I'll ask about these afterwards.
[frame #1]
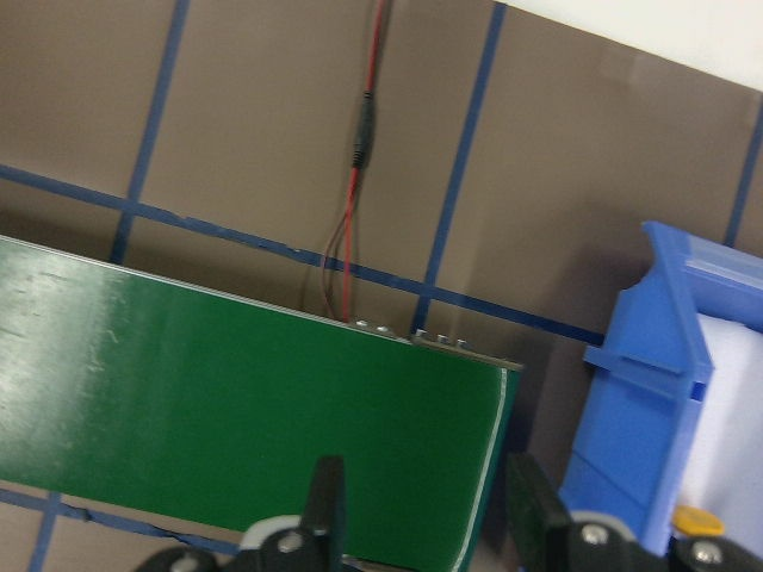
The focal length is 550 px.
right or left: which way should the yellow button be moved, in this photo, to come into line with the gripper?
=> left
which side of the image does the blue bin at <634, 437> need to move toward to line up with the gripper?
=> left
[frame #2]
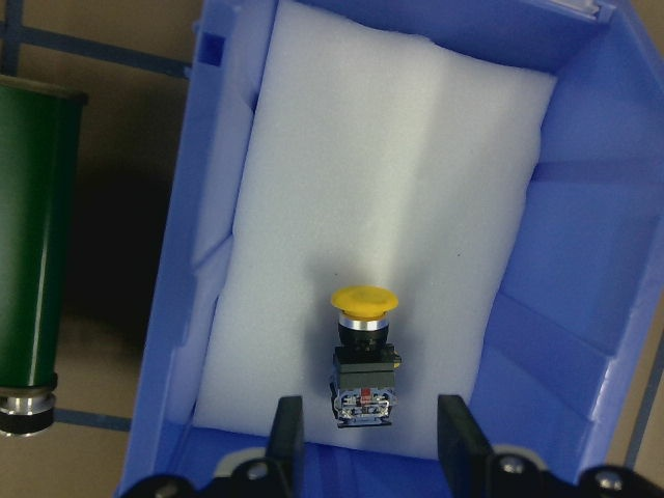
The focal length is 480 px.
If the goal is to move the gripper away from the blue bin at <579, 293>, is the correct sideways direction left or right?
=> left
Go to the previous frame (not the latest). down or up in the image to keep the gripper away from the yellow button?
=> up
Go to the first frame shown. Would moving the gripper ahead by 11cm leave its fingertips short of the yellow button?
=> yes
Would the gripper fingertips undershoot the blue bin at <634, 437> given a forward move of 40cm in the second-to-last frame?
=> no
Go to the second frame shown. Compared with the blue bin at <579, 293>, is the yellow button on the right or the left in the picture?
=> left
